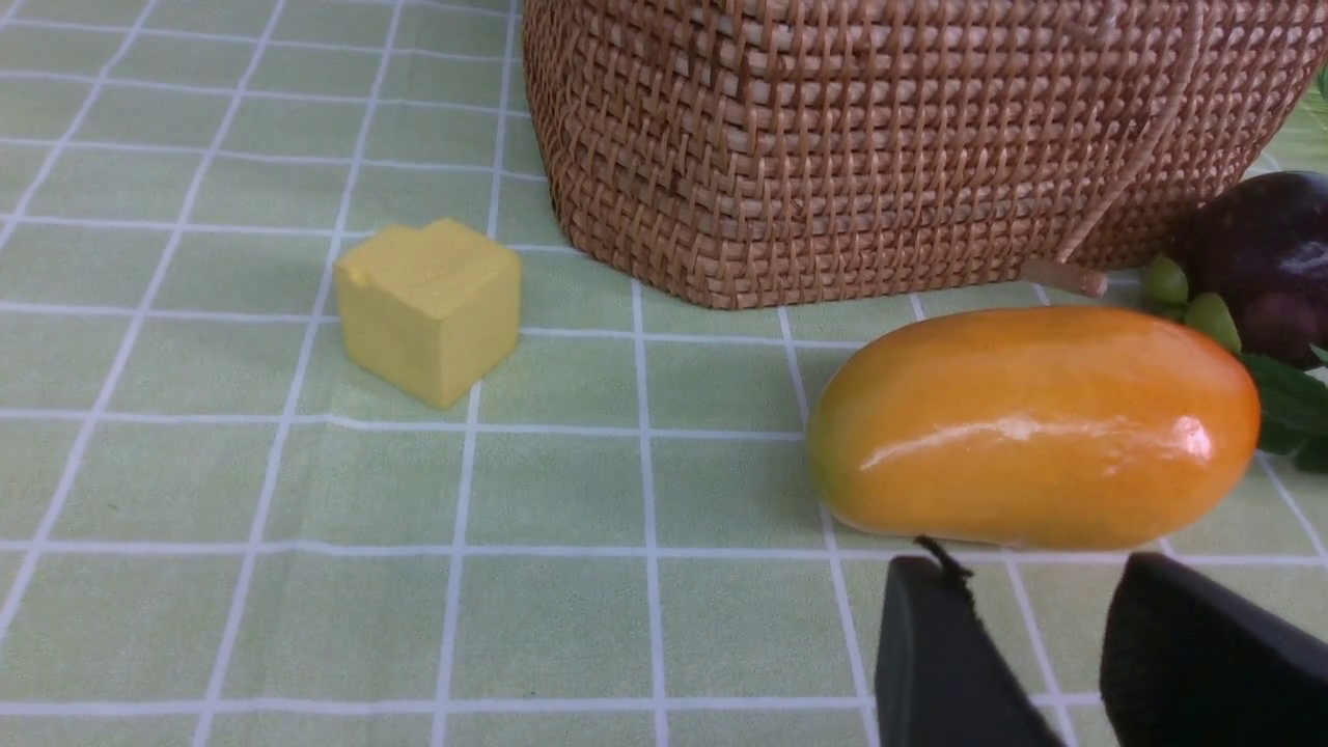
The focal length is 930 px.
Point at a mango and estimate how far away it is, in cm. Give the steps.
Location: (1044, 426)
Endpoints: (807, 427), (1259, 427)
Apparent size = 1259 - 807 = 452 px
Physical size ≈ 10.8 cm
Depth = focal length · physical size / apparent size = 930 · 10.8 / 452 = 22.2 cm
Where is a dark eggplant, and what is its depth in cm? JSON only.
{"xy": [1251, 240], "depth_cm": 28.9}
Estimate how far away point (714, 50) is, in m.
0.239
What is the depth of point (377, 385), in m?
0.257
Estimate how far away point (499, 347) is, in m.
0.264
